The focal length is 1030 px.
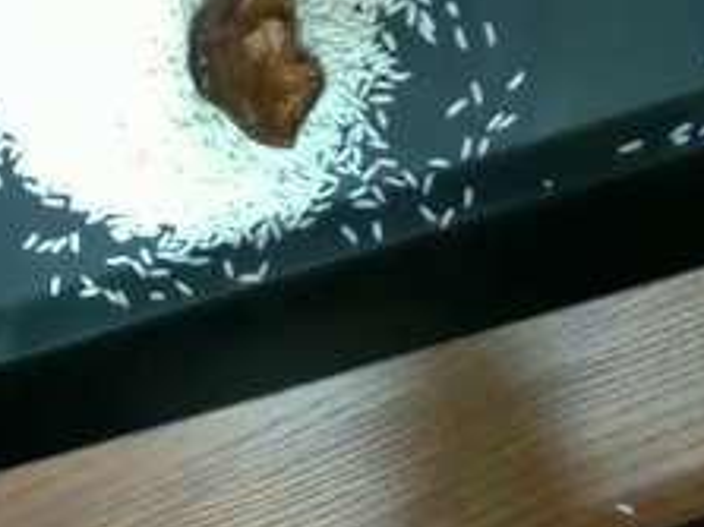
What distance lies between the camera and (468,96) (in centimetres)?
28.1

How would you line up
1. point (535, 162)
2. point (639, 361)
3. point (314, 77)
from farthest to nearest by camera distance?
point (639, 361), point (535, 162), point (314, 77)

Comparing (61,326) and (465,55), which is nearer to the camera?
(465,55)

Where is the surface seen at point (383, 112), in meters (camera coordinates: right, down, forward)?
(0.008, -0.042, 0.281)

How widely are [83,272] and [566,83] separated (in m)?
0.149

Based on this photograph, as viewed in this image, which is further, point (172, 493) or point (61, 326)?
point (172, 493)

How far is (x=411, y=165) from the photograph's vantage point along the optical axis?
0.954 ft

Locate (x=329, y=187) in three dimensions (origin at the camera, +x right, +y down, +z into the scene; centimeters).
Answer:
(-0.7, -2.2, 29.2)

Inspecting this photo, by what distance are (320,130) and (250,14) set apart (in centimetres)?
4.1

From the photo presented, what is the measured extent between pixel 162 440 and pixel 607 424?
14.6 centimetres

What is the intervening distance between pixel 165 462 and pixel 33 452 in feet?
0.179

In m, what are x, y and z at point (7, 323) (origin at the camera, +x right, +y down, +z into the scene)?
(-0.106, 0.018, 0.310)

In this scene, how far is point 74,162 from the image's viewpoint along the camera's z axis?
283mm

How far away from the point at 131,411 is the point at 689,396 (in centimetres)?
17.8

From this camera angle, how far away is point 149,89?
27.3 centimetres

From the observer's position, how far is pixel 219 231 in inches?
11.69

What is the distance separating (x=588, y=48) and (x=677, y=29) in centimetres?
2.4

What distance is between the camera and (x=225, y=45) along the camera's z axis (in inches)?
10.21

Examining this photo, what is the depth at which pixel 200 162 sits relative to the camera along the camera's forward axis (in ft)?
0.934

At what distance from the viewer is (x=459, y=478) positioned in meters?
0.353

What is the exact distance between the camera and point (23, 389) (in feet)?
1.025

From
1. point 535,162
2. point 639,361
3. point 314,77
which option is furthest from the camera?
point 639,361

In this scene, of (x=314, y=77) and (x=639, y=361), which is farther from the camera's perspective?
(x=639, y=361)
